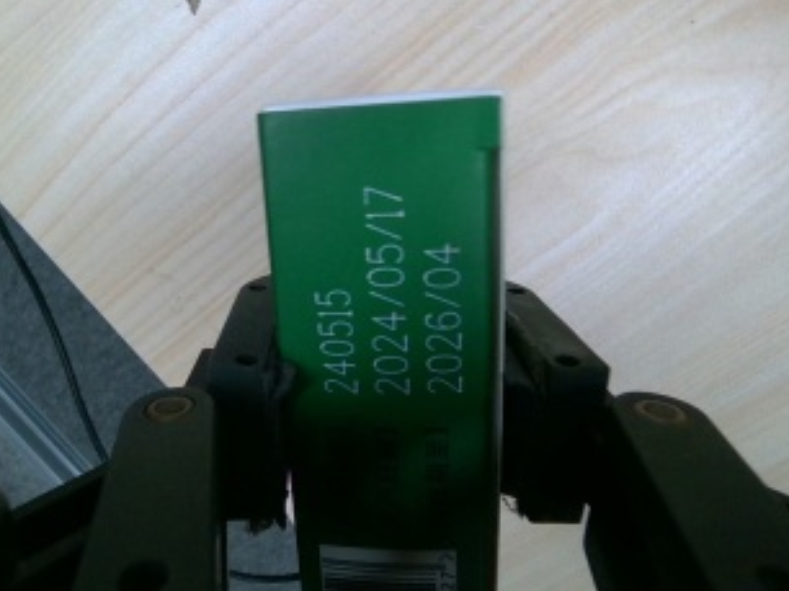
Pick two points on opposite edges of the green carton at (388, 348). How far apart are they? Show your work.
Actual size ≈ 2.9 cm
Opposite edges: (281, 350), (497, 346)
Size in pixels = √((497 − 281)² + (350 − 346)²) = 216 px
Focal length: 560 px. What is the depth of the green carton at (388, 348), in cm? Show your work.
Depth = focal length × actual size ÷ size in pixels = 560 × 2.9 ÷ 216 = 7.5 cm
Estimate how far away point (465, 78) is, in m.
0.190
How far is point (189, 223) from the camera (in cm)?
21.5
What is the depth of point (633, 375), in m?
0.211
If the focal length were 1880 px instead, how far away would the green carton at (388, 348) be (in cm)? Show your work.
Depth = focal length × actual size ÷ size in pixels = 1880 × 2.9 ÷ 216 = 25.2 cm
